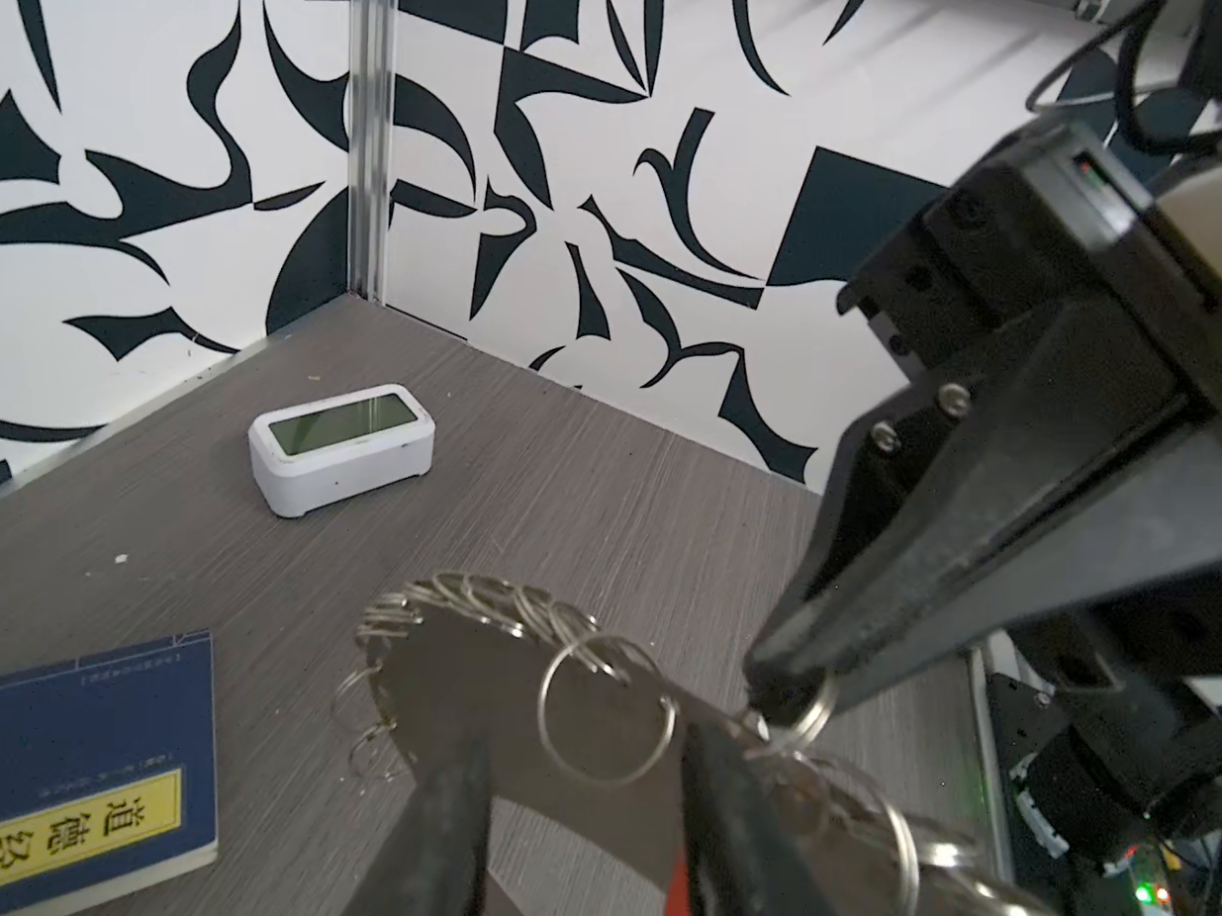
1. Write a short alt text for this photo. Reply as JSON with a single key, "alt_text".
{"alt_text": "Wrist camera view of a grey tabletop with black robot grippers, metal rings, a blue book and a small white device, in front of black-and-white patterned walls."}
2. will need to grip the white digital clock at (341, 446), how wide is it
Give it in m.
0.080 m
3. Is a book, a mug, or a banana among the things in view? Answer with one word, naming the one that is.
Book
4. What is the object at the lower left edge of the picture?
A blue book with a yellow label
